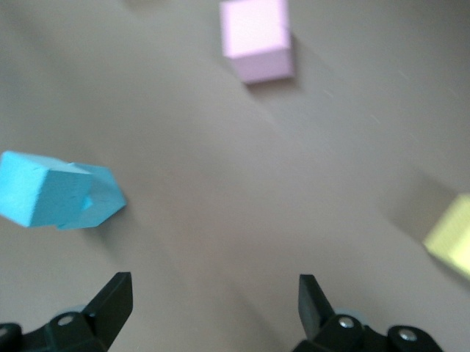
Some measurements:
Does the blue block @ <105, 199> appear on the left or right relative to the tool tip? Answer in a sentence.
For alignment with the blue block @ <105, 199>, the direction of travel is left.
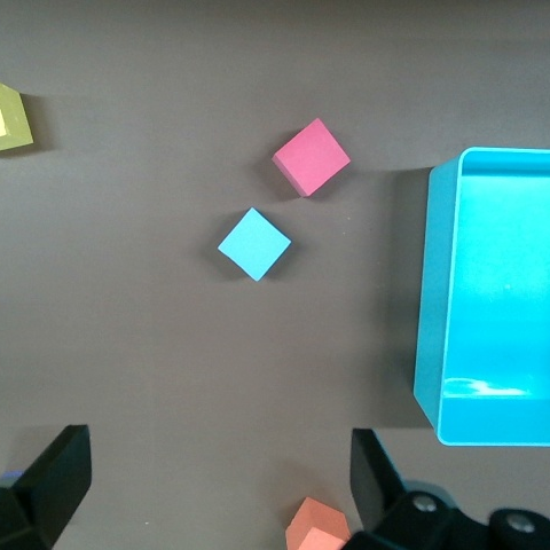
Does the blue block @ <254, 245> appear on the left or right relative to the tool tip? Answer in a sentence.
For alignment with the blue block @ <254, 245>, the direction of travel is right.
